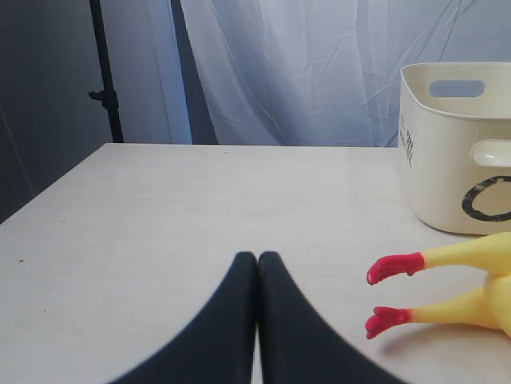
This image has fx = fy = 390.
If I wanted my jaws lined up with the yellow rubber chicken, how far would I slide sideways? right: 7.2 inches
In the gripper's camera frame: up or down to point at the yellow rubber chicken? down
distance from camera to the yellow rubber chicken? about 12.5 inches
